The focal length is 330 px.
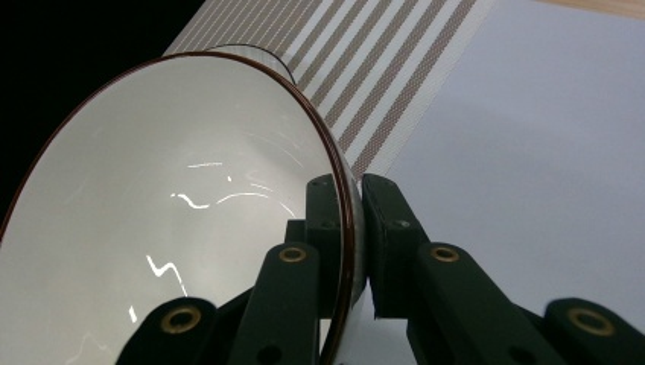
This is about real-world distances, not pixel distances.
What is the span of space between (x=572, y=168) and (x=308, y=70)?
8.43 inches

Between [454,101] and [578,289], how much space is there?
0.142 m

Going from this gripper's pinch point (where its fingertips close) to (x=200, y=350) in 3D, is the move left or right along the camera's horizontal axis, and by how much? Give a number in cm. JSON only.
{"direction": "left", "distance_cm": 2.7}

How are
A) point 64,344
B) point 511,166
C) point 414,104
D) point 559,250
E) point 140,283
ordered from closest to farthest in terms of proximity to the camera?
point 64,344, point 140,283, point 559,250, point 511,166, point 414,104

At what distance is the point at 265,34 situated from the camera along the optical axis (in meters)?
0.334

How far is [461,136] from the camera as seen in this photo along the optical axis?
0.233 m

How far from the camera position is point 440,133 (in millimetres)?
239

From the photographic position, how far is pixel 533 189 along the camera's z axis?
206mm

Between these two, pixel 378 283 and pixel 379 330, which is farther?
pixel 379 330

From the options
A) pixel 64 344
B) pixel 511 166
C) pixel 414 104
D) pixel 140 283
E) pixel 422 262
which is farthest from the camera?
pixel 414 104

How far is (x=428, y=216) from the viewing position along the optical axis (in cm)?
22.1

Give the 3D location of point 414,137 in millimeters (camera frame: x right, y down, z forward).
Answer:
(69, -33, 244)

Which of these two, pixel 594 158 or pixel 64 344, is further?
pixel 594 158

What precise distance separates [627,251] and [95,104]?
0.271 m

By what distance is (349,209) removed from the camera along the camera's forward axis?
8.1cm

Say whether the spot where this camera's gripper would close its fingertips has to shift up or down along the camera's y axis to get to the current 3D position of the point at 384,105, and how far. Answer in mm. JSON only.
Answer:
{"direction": "up", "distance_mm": 67}

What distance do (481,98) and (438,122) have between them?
3.4 centimetres

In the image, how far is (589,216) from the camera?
19.2 centimetres

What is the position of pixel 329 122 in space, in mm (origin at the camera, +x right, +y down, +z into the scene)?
(6, -49, 273)

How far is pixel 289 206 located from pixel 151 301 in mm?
85

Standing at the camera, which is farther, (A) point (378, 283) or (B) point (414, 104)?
(B) point (414, 104)

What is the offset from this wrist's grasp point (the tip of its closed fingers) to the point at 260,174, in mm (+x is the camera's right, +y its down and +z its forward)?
(-40, -11, 56)

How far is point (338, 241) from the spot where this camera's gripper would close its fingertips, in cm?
3.7

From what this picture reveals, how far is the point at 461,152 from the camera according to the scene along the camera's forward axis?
0.751ft

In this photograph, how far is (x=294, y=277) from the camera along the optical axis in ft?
0.207

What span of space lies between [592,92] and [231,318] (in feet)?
0.855

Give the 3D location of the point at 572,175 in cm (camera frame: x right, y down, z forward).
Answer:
(15.5, -0.4, 20.2)
